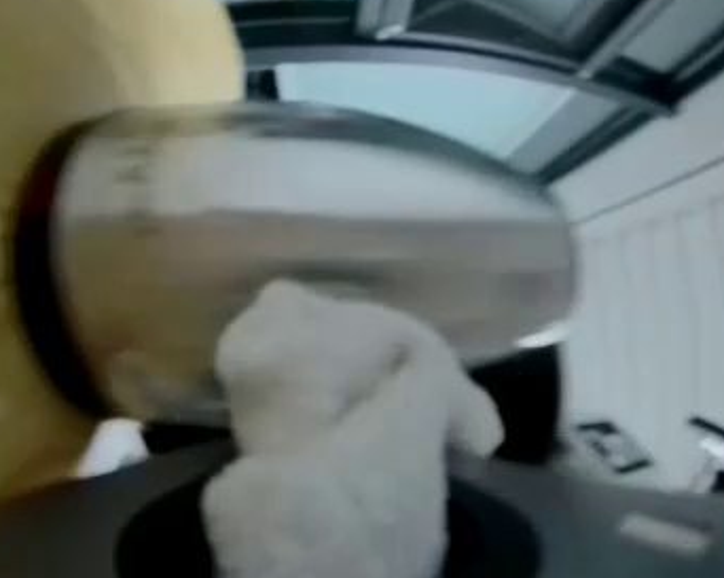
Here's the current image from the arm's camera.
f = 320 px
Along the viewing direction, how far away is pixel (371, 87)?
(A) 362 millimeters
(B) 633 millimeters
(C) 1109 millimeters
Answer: C
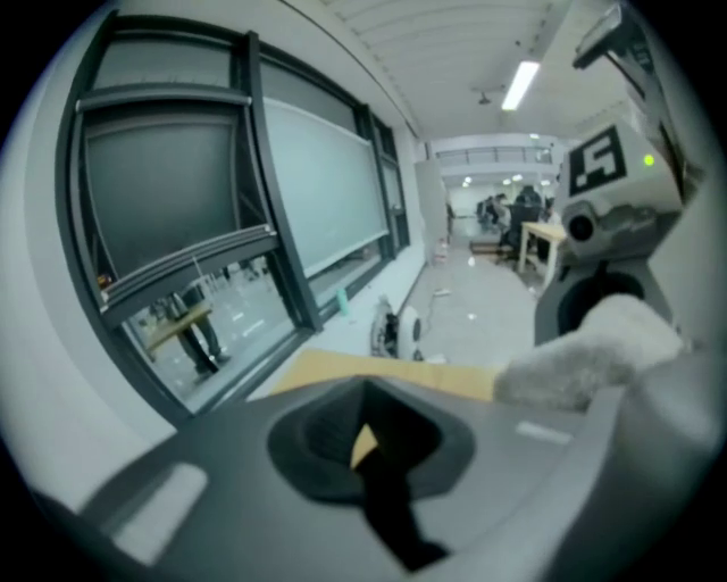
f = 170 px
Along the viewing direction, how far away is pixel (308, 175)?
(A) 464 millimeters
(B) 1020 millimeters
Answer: B
